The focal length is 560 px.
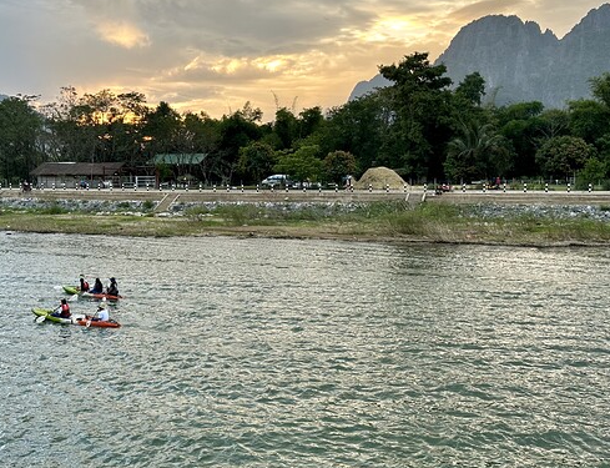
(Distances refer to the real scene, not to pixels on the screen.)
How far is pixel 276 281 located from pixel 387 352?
11877mm

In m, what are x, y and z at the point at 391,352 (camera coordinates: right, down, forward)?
(2.89, 3.97, 18.96)

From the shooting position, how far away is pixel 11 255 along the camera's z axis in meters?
39.3

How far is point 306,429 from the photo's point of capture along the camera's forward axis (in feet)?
44.8

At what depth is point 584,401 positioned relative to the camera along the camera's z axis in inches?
602

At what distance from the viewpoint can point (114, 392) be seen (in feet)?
51.7

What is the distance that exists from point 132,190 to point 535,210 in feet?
163

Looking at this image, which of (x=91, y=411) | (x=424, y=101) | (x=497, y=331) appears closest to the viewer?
(x=91, y=411)

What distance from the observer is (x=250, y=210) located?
188 feet

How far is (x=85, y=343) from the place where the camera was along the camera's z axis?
20.2 metres

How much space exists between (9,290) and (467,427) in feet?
78.8

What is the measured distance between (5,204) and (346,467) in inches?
2897

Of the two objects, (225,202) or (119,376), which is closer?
(119,376)

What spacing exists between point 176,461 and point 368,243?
32.7 m

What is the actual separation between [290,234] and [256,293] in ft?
69.8

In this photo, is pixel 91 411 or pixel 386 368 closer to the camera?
pixel 91 411

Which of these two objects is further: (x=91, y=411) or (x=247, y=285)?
(x=247, y=285)

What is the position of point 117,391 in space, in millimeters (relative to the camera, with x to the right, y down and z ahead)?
(-5240, 4391, 15827)

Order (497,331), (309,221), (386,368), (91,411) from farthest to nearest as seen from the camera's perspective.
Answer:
(309,221) → (497,331) → (386,368) → (91,411)

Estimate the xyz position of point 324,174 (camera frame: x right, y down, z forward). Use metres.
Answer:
(2.70, -8.12, 75.22)

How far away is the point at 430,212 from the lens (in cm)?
5107

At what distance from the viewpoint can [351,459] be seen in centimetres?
1251

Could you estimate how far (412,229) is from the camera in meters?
46.3
